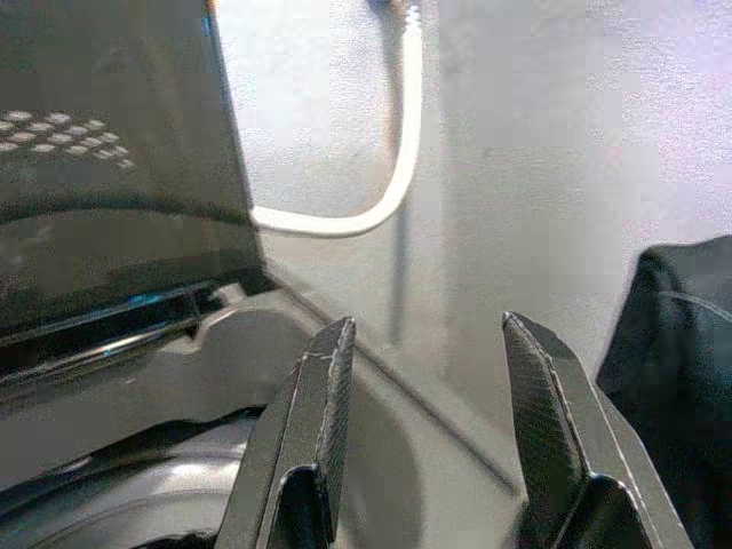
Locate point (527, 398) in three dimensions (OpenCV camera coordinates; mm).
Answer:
(30, 23, 92)

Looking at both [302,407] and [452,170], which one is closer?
[302,407]

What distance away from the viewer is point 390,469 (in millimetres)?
260

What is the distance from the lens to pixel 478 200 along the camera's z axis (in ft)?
2.281

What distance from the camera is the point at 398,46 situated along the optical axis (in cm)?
62.5

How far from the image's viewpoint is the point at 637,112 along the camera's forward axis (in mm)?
478

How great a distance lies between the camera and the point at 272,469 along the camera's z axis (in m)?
0.070

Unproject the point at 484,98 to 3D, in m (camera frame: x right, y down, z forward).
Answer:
(0.150, -0.244, 0.639)

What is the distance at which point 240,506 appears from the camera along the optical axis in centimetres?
6.7

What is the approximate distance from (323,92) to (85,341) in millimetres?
402

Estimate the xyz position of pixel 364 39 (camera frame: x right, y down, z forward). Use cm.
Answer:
(-1.3, -30.4, 59.4)

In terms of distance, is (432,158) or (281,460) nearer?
(281,460)

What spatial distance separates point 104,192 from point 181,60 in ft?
0.348

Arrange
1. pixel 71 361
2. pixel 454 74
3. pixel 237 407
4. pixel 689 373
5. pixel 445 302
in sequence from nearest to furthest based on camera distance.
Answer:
pixel 689 373
pixel 71 361
pixel 237 407
pixel 454 74
pixel 445 302

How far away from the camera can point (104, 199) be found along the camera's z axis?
324mm

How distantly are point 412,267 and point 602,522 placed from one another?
681 mm

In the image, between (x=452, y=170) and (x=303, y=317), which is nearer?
(x=303, y=317)

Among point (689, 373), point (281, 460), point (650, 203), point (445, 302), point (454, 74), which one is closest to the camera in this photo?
point (281, 460)

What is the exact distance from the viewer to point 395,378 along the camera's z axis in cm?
27.1

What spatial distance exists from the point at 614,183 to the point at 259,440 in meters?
0.536

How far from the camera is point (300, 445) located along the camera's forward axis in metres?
0.073

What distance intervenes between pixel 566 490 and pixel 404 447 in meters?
0.186

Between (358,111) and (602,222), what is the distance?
33.2 centimetres
